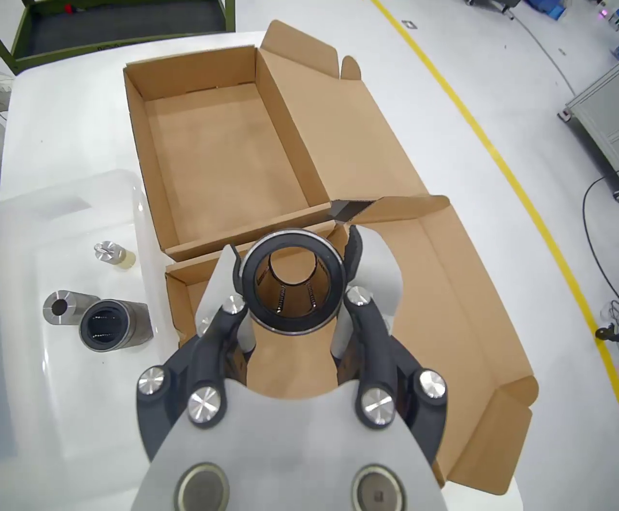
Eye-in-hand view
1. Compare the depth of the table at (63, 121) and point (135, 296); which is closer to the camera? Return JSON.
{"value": "point (135, 296)"}
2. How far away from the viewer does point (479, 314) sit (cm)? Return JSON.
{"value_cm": 37.6}
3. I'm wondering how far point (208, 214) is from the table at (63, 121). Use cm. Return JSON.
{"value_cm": 30.8}
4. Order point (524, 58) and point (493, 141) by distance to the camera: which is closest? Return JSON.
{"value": "point (493, 141)"}
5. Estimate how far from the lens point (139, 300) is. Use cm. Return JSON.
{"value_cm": 29.8}
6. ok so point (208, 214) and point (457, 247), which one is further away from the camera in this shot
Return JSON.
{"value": "point (457, 247)"}
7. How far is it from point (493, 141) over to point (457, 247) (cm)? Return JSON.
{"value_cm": 167.9}
